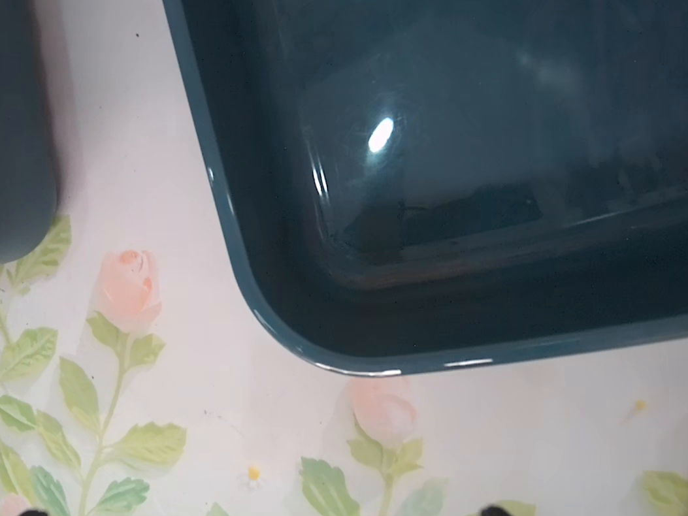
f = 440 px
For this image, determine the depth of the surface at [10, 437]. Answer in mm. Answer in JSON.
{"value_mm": 265}

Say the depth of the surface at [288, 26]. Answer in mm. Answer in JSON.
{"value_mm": 220}

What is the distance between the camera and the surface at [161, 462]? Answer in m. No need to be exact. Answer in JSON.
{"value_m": 0.26}

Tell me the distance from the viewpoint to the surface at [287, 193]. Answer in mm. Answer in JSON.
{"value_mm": 225}

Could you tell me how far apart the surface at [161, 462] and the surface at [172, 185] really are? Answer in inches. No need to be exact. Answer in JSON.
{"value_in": 6}

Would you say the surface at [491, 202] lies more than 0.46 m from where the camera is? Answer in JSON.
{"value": false}

